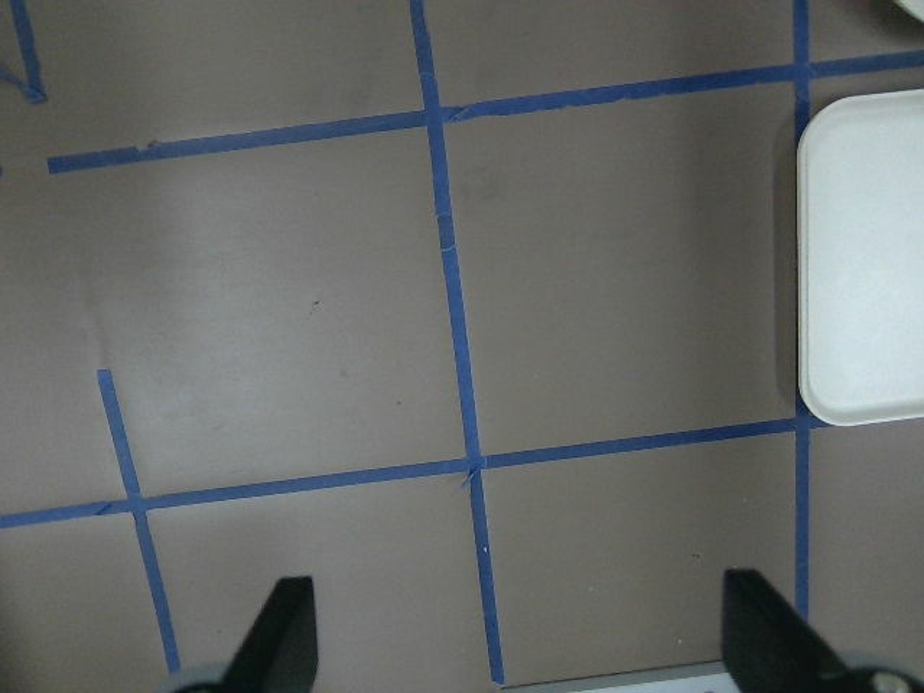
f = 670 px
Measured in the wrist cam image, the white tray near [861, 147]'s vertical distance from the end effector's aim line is 6.2 inches up.
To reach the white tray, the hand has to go right.
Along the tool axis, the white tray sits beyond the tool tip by 11.8 inches.
